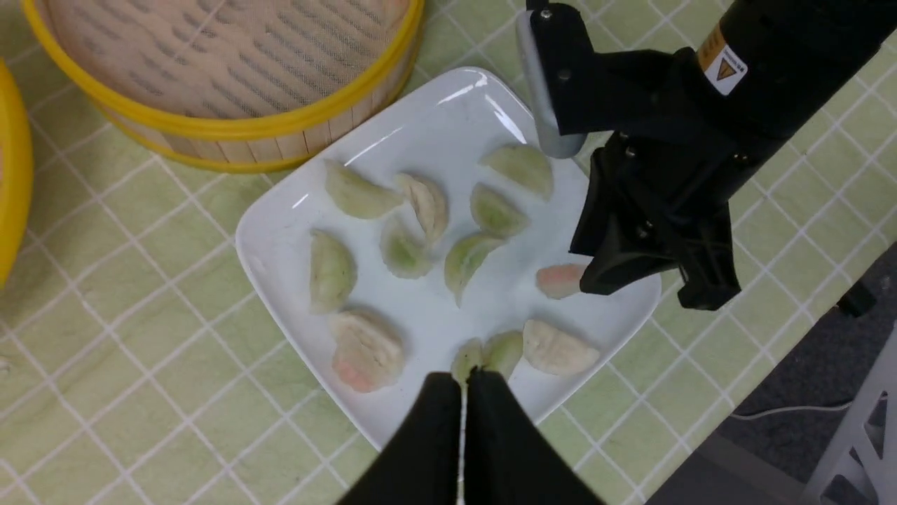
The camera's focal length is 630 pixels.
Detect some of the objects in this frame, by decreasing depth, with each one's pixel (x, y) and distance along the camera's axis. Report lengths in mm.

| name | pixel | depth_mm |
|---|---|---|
| white square plate | [440, 131] | 467 |
| white dumpling | [494, 214] | 449 |
| white dumpling | [427, 200] | 438 |
| white dumpling | [356, 196] | 432 |
| yellow bamboo steamer basket | [226, 85] | 432 |
| white dumpling | [401, 253] | 431 |
| white dumpling | [462, 261] | 426 |
| white dumpling | [502, 353] | 425 |
| white dumpling | [547, 348] | 424 |
| white dumpling | [333, 276] | 413 |
| white dumpling | [368, 356] | 409 |

